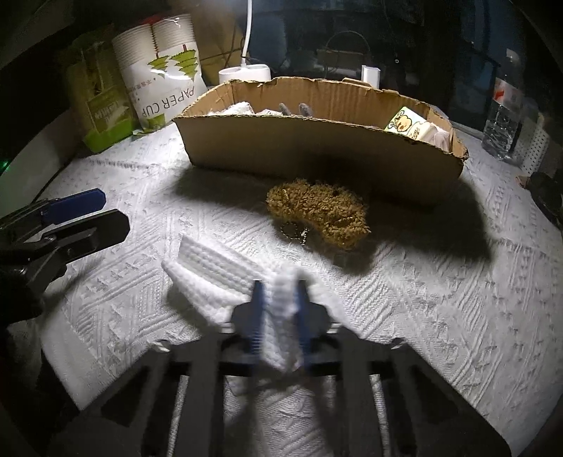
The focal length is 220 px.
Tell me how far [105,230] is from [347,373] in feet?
0.415

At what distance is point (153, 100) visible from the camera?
278 mm

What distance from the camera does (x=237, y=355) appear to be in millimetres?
66

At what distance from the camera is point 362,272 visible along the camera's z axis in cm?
13.6

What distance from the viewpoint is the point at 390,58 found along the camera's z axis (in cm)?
25.1

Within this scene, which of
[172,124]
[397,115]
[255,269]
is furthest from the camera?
[172,124]

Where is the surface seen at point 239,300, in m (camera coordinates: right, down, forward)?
(-0.023, 0.041, 0.121)

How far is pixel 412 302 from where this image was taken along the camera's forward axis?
117 millimetres

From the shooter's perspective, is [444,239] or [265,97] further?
[265,97]

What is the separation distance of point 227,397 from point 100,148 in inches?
18.18

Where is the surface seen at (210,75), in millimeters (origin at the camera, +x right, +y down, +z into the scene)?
(-166, -376, 411)

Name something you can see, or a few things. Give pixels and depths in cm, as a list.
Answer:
- brown fuzzy toy (317, 214): 14.0 cm
- desk (440, 309): 11.0 cm
- cardboard box (317, 148): 15.4 cm
- white cloth (225, 278): 12.9 cm

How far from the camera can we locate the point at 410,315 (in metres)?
0.112

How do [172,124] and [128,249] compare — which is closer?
[128,249]

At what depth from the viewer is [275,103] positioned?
24.9 cm

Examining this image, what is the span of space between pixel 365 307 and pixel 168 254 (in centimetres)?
14.7

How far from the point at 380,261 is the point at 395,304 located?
3.3 cm

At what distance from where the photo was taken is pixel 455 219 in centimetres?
15.5
